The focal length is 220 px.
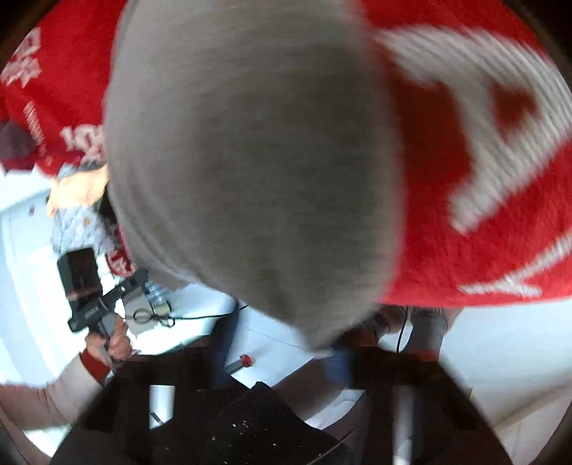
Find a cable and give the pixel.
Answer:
(200, 316)

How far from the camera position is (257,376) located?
1163 mm

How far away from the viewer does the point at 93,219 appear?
760mm

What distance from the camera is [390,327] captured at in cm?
45.4

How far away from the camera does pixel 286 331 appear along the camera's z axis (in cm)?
99.2

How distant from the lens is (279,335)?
1.03 meters

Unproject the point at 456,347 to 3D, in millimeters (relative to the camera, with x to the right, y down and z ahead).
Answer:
(551, 326, 463)

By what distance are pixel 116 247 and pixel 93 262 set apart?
2.859 feet

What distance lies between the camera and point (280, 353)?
102.6 centimetres

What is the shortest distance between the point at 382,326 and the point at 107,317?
0.54 metres

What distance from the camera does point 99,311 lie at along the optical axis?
0.734 ft

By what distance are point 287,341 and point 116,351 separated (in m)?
0.85

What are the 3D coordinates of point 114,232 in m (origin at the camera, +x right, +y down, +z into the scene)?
(-0.830, -0.057, 0.866)

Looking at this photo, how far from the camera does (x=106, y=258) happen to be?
100.4 cm
